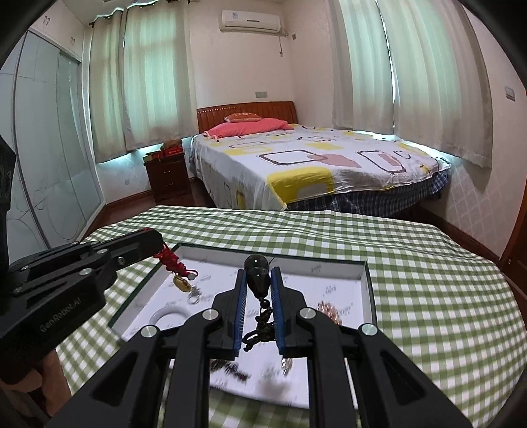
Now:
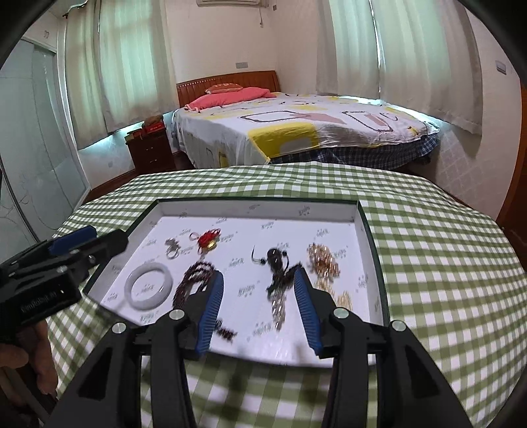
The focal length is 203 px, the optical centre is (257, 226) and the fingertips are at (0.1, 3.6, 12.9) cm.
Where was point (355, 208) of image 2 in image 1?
[362, 268]
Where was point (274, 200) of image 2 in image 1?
[289, 258]
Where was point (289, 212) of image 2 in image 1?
[302, 269]
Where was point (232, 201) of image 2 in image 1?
[250, 255]
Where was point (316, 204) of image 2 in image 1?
[327, 264]
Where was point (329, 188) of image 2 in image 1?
[341, 243]
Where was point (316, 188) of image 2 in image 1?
[329, 243]
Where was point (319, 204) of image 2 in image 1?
[330, 264]
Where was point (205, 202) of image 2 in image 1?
[225, 253]
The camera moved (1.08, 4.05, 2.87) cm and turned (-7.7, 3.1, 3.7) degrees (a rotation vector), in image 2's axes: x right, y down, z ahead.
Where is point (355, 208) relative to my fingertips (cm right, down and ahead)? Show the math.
Same point in image 1: (362, 268)
Lens distortion: too large to triangulate
Estimated depth ≈ 25.5 cm
Right of the camera ≈ 13.4 cm
Down from the camera ≈ -2.5 cm
Offset = (right, down, depth) - fingertips = (13.4, -2.5, 25.5) - (0.1, 3.6, 12.9) = (13.3, -6.1, 12.6) cm
Is that point where the fingertips would close? no
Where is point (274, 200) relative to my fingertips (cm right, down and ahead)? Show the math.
Same point in image 1: (289, 258)
Lens distortion: small
Without the rotation = (289, 258) rotated by (7.7, -3.1, -3.7) degrees = (279, 229)
Shift in y = 229 - 200 = 29 px
Pixels from centre = 229 - 226 = 3 px
Depth = (focal length × move down - pixels from centre × move ahead) / shift = (203 × 4.05 - 3 × 2.87) / 29 = (822.15 - 8.61) / 29 = 813.54 / 29 = 28.1 cm
Right of the camera = (x - centre x) × depth / focal length = (274 - 257) × 28.1 / 203 = 2.4 cm
Down from the camera = (y - centre y) × depth / focal length = (200 - 226) × 28.1 / 203 = -3.6 cm
Offset = (right, down, depth) - fingertips = (2.4, -3.6, 28.1) - (0.1, 3.6, 12.9) = (2.3, -7.2, 15.2) cm
Is that point where the fingertips would close? no
